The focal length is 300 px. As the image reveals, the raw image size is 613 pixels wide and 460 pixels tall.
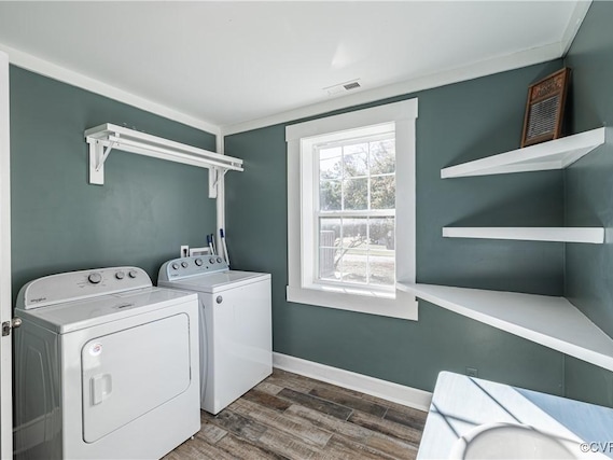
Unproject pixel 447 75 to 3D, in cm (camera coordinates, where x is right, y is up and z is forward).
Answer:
(93, 102, 198)

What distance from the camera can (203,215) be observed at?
2847mm

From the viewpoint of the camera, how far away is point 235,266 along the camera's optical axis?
2.96 metres

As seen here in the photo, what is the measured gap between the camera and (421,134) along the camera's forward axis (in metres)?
2.09

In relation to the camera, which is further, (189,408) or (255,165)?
(255,165)

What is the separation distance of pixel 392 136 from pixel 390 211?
1.93ft

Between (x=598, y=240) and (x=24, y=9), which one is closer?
(x=598, y=240)

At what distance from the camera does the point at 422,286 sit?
2018 millimetres

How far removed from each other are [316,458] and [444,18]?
2414 mm

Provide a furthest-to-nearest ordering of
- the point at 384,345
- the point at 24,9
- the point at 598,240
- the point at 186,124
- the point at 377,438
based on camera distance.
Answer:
the point at 186,124 → the point at 384,345 → the point at 377,438 → the point at 24,9 → the point at 598,240

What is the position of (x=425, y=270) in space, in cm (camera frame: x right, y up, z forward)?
(82, -28, 208)

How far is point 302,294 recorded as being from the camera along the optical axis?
258 cm

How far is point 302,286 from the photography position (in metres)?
2.59

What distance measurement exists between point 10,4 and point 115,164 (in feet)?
3.28

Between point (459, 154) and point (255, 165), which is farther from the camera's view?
point (255, 165)

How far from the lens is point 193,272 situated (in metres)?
2.45

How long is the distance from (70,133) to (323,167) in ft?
6.09

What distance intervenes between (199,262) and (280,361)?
1.15 meters

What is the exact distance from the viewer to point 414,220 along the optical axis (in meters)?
2.11

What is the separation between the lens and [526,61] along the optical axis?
1.76 metres

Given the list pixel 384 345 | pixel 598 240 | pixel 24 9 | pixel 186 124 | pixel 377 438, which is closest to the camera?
pixel 598 240

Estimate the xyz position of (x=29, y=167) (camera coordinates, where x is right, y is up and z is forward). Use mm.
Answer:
(-1650, 372, 1747)

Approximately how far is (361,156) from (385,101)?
45 centimetres
